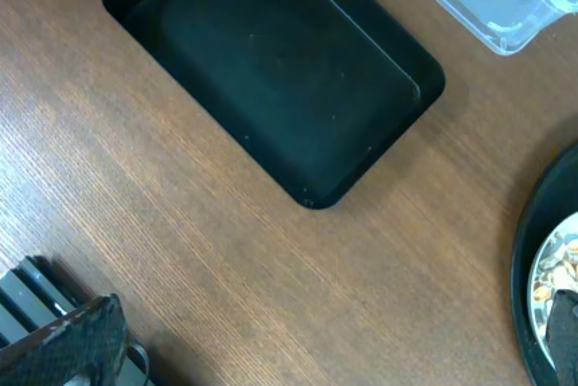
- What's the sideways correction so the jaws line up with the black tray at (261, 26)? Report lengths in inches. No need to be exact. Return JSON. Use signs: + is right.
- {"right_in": -3}
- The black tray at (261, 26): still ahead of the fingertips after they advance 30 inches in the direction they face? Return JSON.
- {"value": false}
